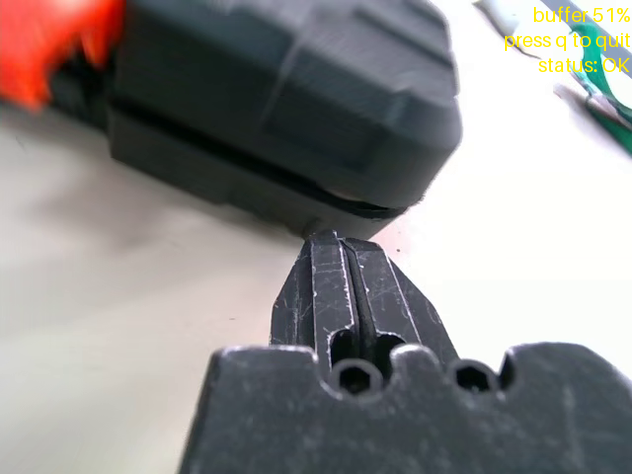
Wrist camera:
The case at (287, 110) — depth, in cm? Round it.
Its depth is about 11 centimetres.
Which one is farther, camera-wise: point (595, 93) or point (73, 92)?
Point (595, 93) is more distant.
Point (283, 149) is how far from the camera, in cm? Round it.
That's 12 centimetres.
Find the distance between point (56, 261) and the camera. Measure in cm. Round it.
Point (56, 261) sits about 11 centimetres away.
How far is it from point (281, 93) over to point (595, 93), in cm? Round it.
Roughly 47 centimetres.
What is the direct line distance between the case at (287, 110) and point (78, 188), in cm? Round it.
I get 7 centimetres.
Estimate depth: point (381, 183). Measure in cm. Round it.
Close to 12 centimetres.
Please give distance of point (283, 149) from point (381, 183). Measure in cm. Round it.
Roughly 3 centimetres.
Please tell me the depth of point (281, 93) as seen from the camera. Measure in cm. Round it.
10 centimetres.
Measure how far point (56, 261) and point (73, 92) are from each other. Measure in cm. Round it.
About 5 centimetres apart.
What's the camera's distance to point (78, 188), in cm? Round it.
Somewhere near 12 centimetres.
